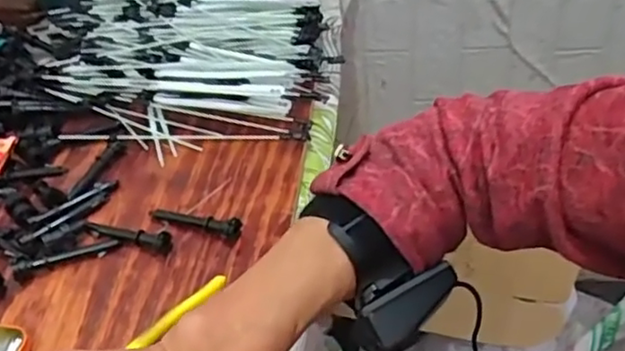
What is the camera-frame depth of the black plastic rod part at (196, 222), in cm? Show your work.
Edge pixels: (151, 216), (242, 226)
True size across the line of sight ≈ 8.6 cm
Apparent size = √((242 − 151)² + (226 − 216)²) = 92 px
Focal length ≈ 650 px
Depth = focal length × true size / apparent size = 650 × 8.6 / 92 = 60.8 cm
